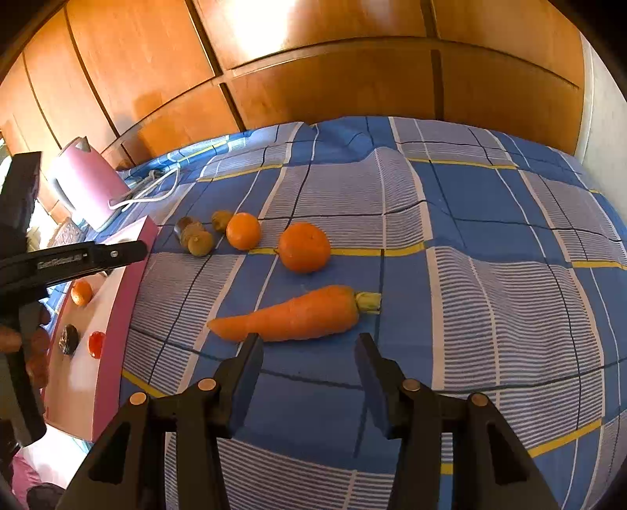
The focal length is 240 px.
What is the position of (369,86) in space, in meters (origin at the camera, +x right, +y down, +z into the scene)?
(0.106, -0.326, 0.315)

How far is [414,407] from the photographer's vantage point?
0.204ft

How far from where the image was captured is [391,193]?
0.223m

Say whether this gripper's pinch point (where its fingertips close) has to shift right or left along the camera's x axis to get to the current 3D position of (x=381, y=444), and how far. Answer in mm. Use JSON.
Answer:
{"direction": "right", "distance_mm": 39}

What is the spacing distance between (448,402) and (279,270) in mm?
166

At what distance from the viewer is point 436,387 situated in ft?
0.380

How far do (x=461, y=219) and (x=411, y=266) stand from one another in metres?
0.082

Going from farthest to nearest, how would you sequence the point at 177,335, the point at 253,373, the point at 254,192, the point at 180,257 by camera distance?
the point at 254,192
the point at 180,257
the point at 177,335
the point at 253,373

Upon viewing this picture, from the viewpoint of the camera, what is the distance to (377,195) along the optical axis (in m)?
0.232

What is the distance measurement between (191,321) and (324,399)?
13.2 centimetres

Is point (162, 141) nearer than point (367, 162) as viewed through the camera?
No

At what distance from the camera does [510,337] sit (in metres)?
0.111

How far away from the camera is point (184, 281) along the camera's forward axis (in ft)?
0.741

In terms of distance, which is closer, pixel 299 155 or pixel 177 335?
pixel 177 335

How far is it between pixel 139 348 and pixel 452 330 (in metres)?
0.264

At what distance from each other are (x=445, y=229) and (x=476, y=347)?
0.326 ft

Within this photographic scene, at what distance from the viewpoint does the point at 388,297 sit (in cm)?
16.5

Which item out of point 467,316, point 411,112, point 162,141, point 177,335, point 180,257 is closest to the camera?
point 467,316

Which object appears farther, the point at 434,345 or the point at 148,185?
the point at 148,185

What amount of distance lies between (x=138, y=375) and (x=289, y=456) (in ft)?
0.509

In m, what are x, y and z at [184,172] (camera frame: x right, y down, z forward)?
(-0.251, -0.204, 0.411)

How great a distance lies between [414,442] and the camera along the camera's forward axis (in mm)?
49

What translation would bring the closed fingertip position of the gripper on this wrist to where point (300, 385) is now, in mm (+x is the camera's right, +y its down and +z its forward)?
(-6, 33, 10)

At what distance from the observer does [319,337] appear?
0.516 ft

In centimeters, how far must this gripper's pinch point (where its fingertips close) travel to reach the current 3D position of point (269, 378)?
4.5

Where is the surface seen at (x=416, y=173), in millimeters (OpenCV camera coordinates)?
(114, -106, 220)

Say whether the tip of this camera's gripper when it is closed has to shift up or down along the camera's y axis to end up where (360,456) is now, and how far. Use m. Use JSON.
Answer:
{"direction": "down", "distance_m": 0.065}
